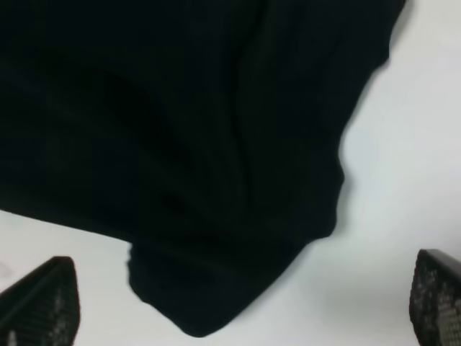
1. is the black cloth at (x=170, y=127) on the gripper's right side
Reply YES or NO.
NO
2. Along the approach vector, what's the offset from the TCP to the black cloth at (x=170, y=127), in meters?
0.181 meters
